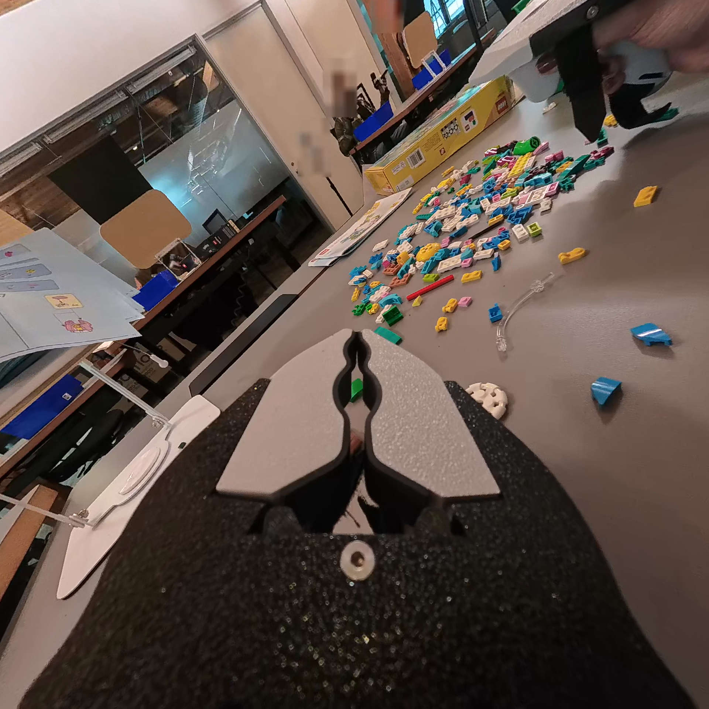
The depth of the grey table near (633, 499) is 0.3 feet.
Point (133, 60) appears at a camera distance of 9.4 feet.
Measured from the camera, point (158, 263) sits behind point (120, 171) by 0.9 feet.
By my estimate, point (603, 228) is 0.7 feet from the camera.
The segment joining point (274, 276) and the grey table near (633, 499) has a length of 14.5 feet.
The nearer to the camera, of point (274, 276) and point (462, 431), is point (462, 431).
The 3D distance between point (133, 60) and point (120, 171) comes to 9.3 feet.
